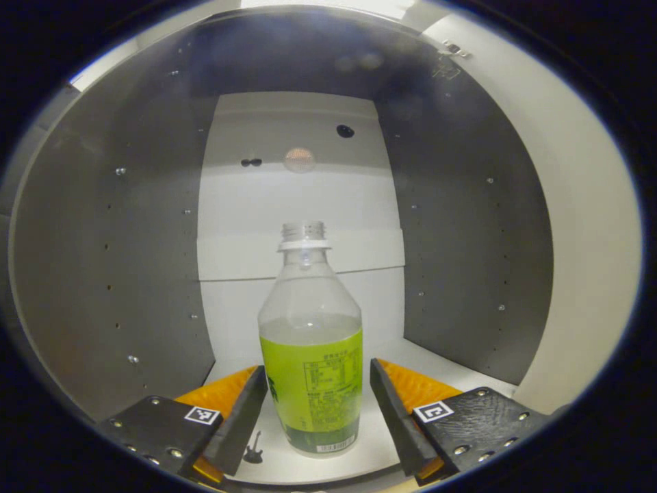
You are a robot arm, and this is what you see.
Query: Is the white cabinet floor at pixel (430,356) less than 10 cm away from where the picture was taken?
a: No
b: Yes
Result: a
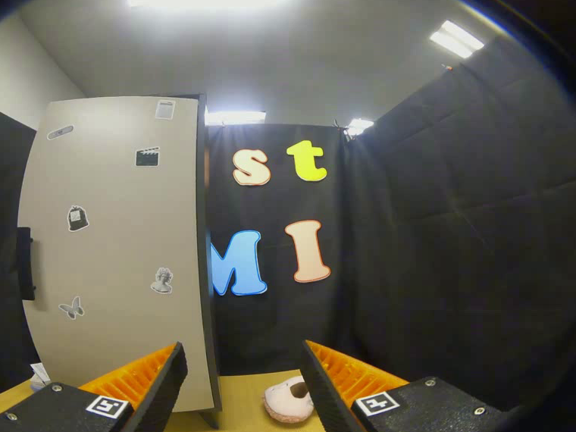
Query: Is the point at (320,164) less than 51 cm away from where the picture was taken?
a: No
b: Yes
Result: a
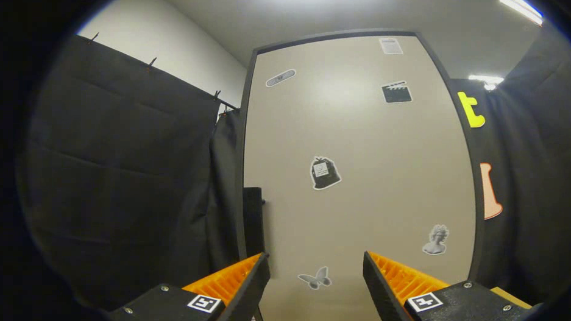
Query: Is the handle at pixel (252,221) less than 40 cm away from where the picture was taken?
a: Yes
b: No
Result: a
